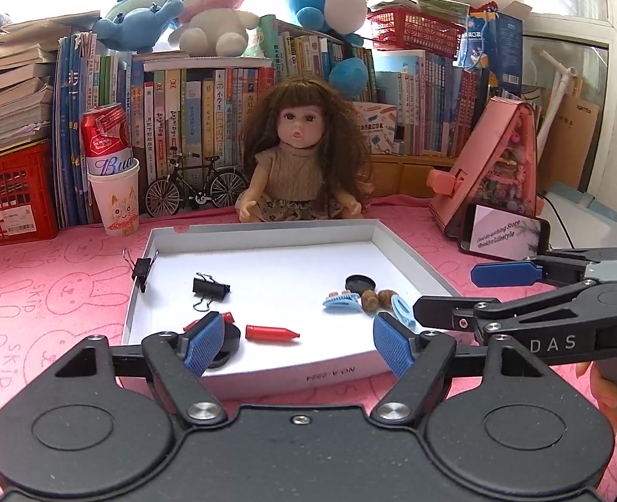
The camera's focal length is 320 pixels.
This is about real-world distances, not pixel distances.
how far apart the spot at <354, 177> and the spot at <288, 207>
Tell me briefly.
Somewhere around 11.2 centimetres.
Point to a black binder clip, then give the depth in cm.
<211, 289>, 30.7 centimetres
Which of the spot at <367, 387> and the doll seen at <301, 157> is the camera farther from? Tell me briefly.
That's the doll seen at <301, 157>.
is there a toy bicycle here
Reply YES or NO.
YES.
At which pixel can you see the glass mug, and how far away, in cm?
I don't see the glass mug anywhere in the frame.
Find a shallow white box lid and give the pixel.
<260, 231>
